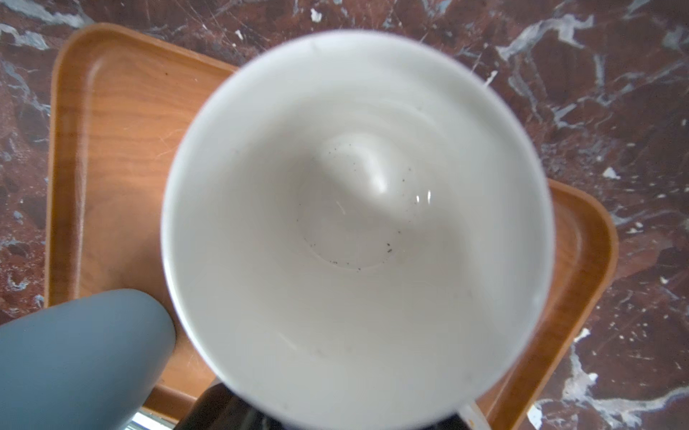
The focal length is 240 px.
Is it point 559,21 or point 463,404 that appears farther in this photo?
point 559,21

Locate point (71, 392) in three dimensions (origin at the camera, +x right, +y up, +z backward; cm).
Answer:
(-11.3, -7.1, -10.4)

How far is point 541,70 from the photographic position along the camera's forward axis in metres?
0.121

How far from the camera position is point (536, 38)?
11.8 cm

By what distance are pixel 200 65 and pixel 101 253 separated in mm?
134

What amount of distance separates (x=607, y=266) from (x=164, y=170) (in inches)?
9.71

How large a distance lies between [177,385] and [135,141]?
16.3 cm

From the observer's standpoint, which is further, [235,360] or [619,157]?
[619,157]

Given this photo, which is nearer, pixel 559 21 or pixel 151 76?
pixel 559 21

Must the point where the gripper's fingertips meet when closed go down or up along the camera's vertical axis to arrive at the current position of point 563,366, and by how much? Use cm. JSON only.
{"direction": "down", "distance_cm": 3.7}

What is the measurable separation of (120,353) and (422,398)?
15.3cm

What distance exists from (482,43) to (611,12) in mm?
57

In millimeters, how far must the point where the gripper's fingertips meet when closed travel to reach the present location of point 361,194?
71

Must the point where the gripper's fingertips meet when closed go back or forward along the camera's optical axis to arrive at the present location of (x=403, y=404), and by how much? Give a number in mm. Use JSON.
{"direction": "back", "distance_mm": 34}

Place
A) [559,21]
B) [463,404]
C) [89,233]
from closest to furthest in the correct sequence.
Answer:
1. [463,404]
2. [559,21]
3. [89,233]

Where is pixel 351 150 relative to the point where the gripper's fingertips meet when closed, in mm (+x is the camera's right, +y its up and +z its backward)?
(9, 81, -27)

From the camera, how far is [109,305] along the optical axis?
142 millimetres

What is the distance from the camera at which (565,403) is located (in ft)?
0.513

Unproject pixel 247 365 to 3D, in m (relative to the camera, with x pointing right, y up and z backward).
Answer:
(-0.023, -0.036, -0.062)

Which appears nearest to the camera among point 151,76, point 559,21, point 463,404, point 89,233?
point 463,404

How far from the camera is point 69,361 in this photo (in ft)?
0.359

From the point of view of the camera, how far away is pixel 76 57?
13.1 centimetres

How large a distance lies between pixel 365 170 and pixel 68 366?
16.0cm

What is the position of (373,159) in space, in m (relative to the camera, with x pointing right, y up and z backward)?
(0.019, 0.027, -0.122)

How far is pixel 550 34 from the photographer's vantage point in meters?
0.118

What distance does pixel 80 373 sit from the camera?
4.33 inches

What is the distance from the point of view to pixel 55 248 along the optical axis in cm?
15.6
